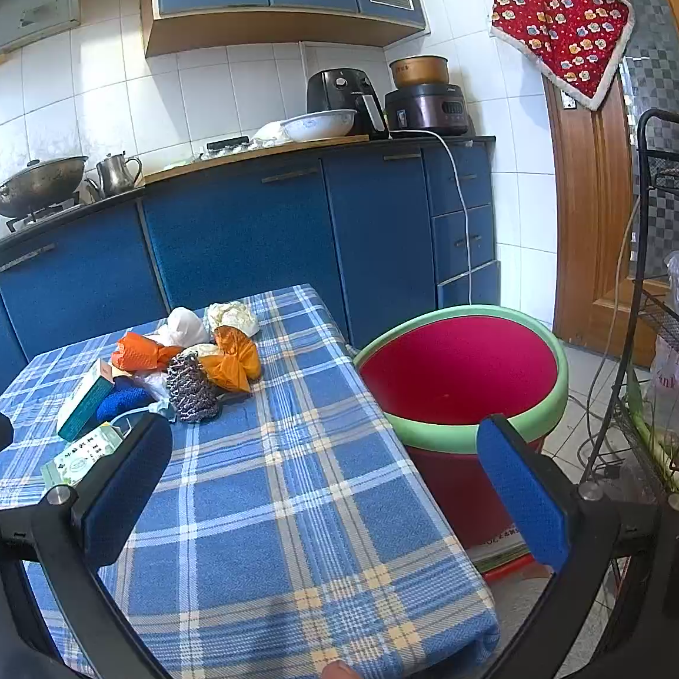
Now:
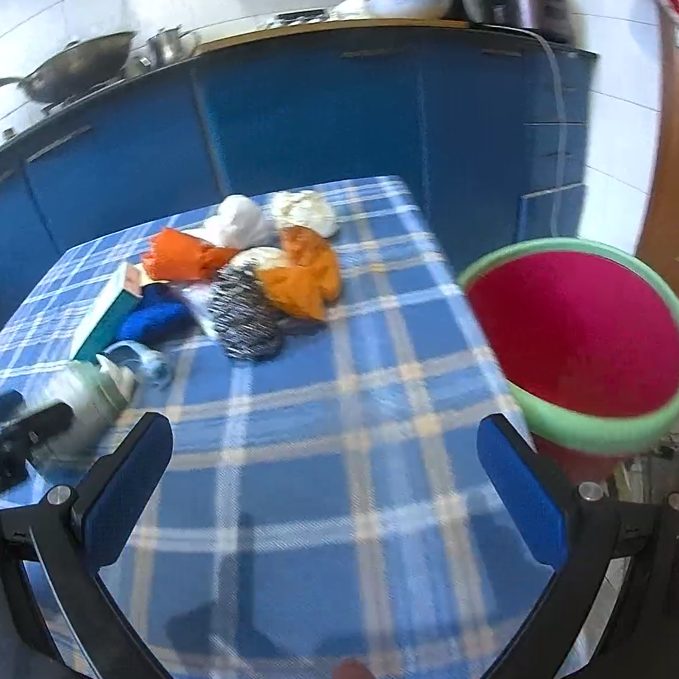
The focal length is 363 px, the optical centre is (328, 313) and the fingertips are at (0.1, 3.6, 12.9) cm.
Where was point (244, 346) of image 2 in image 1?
[193, 410]
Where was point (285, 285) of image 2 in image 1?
[219, 367]
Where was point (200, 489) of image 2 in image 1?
[167, 502]
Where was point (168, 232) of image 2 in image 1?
[131, 335]
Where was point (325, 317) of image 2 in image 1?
[250, 389]
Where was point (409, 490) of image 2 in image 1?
[311, 482]
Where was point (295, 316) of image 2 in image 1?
[228, 390]
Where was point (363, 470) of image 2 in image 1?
[278, 475]
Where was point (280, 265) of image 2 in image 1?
[215, 354]
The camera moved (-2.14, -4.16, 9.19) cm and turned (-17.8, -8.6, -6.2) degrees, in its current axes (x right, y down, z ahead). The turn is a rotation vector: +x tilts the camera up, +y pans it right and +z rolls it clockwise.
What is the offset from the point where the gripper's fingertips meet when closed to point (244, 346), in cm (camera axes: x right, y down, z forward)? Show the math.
In image 1: (193, 410)
Lens distortion: too large to triangulate
Depth ≈ 21.7 cm
Right of the camera = (x - centre x) * depth / focal length = (244 - 328) * 21.7 / 363 = -5.0 cm
Down from the camera = (y - centre y) * depth / focal length = (346 - 313) * 21.7 / 363 = 2.0 cm
Offset = (right, down, depth) - fingertips = (-5.0, 2.0, 21.7) - (0.1, 3.6, 12.9) = (-5.1, -1.6, 8.8) cm
Would closing now pinch that exact spot? no
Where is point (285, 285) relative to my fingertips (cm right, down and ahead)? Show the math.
In image 1: (219, 367)
Lens distortion: small
With the camera's turn undone = (219, 367) rotated by (17.8, 8.6, 6.2) degrees = (277, 244)
Shift in y = 244 - 285 = -41 px
Pixels from centre = 244 - 313 = -69 px
Depth = (focal length * move down - pixels from centre * move ahead) / shift = (363 * (-4.16) - (-69) * 9.19) / (-41) = (-1510.08 - (-634.11)) / (-41) = -875.97 / (-41) = 21.4 cm
Right of the camera = (x - centre x) * depth / focal length = (285 - 328) * 21.4 / 363 = -2.5 cm
Down from the camera = (y - centre y) * depth / focal length = (285 - 313) * 21.4 / 363 = -1.7 cm
Offset = (right, down, depth) - fingertips = (-2.5, -1.7, 21.4) - (0.1, 3.6, 12.9) = (-2.6, -5.3, 8.5) cm
Would closing now pinch that exact spot? no
